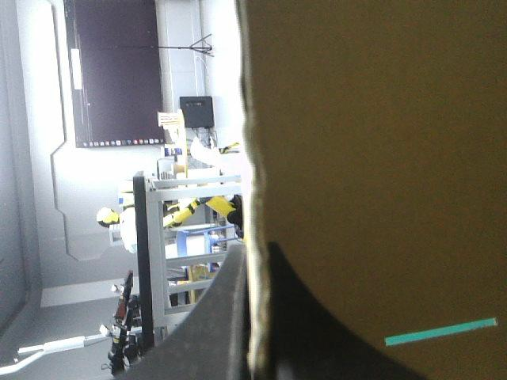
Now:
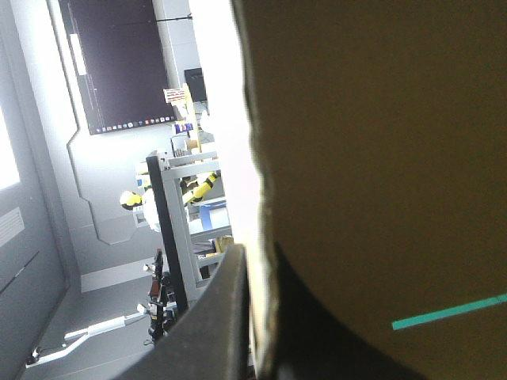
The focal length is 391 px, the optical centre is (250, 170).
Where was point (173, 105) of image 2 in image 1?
[164, 129]
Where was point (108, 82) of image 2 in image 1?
[102, 98]
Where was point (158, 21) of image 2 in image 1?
[160, 47]
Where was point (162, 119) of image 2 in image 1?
[151, 141]
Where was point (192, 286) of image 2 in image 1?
[160, 312]
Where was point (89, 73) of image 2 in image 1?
[84, 88]
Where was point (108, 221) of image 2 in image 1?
[81, 237]
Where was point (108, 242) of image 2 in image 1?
[78, 258]
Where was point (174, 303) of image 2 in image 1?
[139, 328]
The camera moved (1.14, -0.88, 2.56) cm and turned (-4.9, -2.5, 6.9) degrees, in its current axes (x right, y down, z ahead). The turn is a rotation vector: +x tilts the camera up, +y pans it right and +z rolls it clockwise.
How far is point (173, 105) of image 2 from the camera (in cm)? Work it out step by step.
Same point in image 1: (164, 129)
Lens distortion: small
With the camera's turn undone = (164, 129) rotated by (4.9, 2.5, -6.9) degrees = (174, 105)
Shift in x = 174 - 173 = 1 px, too small to triangulate
Depth ≈ 524.9 cm
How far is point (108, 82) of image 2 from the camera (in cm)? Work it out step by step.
Same point in image 1: (102, 98)
Lens distortion: small
With the camera's turn undone = (102, 98) rotated by (4.9, 2.5, -6.9) degrees = (109, 82)
Shift in x = 109 - 108 = 1 px, too small to triangulate
Depth ≈ 510.1 cm
